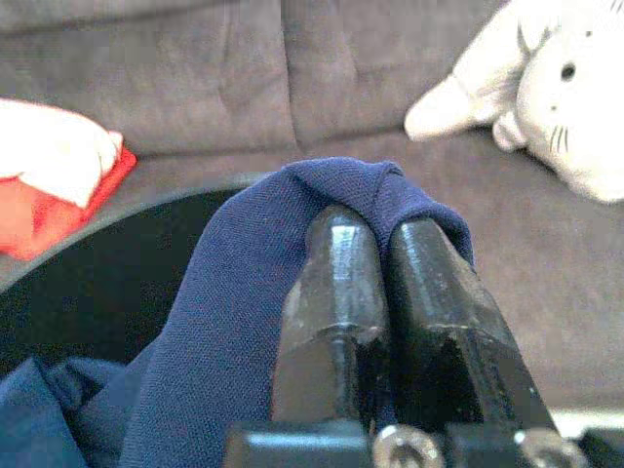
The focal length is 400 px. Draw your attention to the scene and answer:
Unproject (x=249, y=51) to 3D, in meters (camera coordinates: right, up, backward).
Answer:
(-0.136, 0.378, -0.841)

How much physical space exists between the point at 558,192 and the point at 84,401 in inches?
26.30

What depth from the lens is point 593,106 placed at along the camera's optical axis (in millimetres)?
562

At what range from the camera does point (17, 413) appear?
175 millimetres

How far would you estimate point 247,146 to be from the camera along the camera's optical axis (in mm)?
897

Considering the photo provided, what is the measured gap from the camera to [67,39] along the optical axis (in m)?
0.881

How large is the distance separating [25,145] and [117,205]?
0.204m

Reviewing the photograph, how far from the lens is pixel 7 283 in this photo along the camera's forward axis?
25.5 centimetres

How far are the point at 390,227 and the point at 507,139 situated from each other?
28.30 inches

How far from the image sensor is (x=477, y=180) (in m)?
0.664

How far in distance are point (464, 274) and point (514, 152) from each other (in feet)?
2.401

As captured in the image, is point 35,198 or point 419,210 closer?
point 419,210

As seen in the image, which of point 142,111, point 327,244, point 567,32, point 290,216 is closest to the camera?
point 327,244

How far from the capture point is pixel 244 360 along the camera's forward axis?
0.092 m

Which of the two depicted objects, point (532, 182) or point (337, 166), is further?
point (532, 182)

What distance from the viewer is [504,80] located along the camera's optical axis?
68.1cm

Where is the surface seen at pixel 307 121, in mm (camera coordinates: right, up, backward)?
(-11, 235, -869)

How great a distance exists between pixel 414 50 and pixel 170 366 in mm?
816

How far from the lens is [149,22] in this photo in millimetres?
846

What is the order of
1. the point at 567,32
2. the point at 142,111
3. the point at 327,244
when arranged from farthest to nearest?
the point at 142,111
the point at 567,32
the point at 327,244

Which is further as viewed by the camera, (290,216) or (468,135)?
(468,135)

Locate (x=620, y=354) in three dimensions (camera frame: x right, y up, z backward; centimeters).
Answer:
(40.6, -16.7, -51.5)
